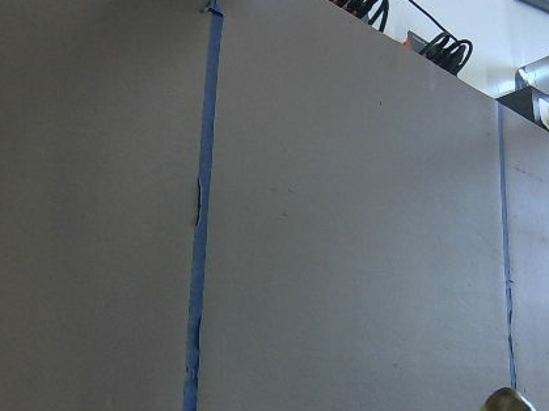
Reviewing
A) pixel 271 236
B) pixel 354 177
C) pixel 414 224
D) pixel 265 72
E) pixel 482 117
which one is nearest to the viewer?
pixel 271 236

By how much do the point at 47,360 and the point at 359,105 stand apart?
13.65 inches

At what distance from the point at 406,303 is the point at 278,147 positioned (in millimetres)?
188

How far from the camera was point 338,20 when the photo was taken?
0.568 meters

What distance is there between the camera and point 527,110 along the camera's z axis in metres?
0.875

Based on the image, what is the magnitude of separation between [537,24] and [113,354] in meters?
1.000

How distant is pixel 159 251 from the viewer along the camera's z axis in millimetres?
402

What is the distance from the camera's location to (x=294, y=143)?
0.499m

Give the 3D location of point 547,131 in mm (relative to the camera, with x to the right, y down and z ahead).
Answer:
(367, -101, 799)

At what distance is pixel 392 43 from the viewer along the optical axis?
0.613 meters

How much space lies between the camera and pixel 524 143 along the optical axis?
75.1cm

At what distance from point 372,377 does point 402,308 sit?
0.074m

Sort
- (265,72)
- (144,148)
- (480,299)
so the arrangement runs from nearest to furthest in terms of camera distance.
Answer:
(144,148) < (265,72) < (480,299)

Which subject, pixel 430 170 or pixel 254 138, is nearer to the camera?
pixel 254 138

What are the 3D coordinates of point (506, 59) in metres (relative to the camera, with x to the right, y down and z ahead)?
(0.375, -0.237, 0.970)

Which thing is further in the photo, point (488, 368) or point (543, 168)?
point (543, 168)

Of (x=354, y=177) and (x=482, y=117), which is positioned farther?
(x=482, y=117)

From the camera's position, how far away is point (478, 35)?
0.929 metres

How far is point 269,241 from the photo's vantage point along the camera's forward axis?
0.461 m

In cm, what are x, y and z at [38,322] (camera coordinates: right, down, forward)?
(-13.0, 6.5, 34.7)

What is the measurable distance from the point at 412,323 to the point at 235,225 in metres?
0.206

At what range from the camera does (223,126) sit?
1.502ft

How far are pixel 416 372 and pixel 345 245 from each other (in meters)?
0.136
